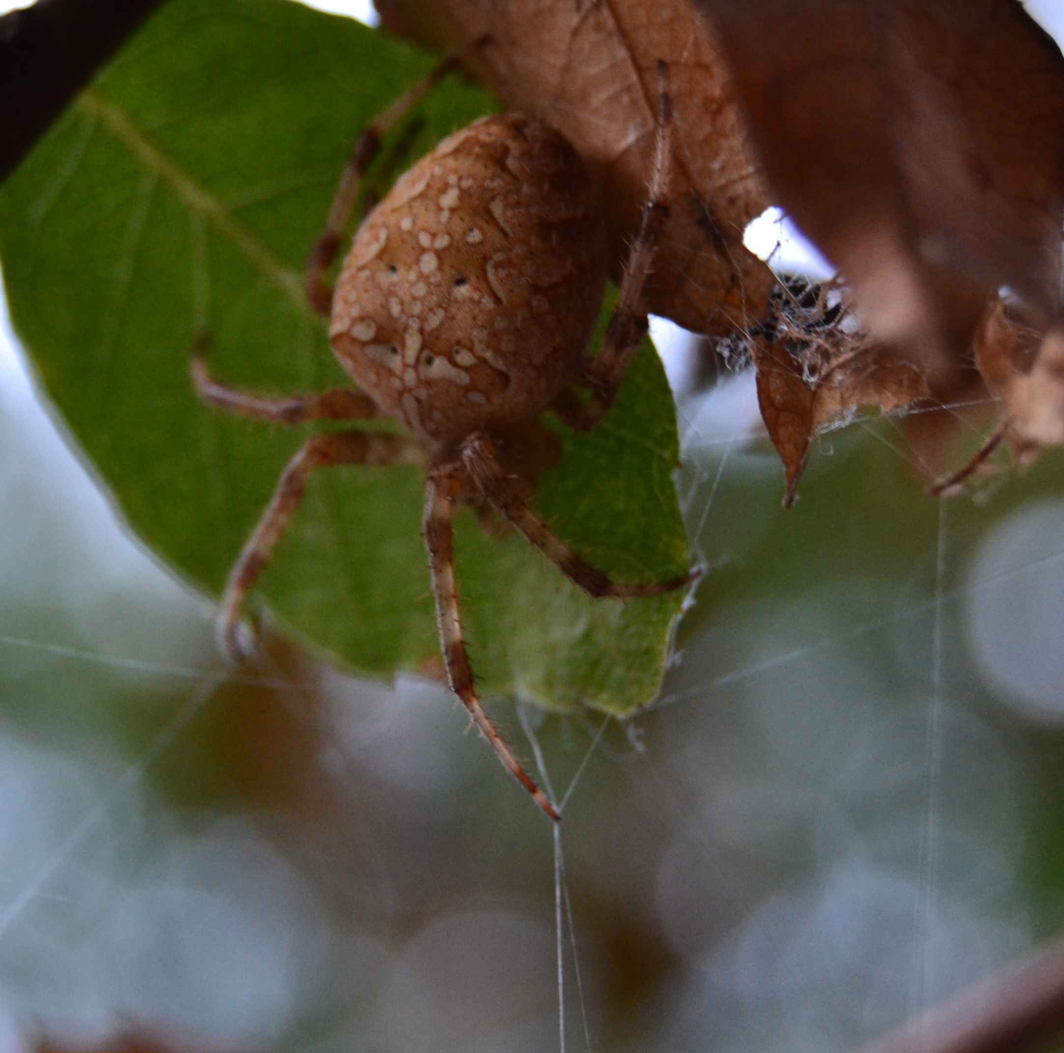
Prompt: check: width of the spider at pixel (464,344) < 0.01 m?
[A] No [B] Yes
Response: A

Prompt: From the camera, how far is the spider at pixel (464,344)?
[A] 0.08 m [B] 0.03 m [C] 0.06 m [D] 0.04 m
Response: C

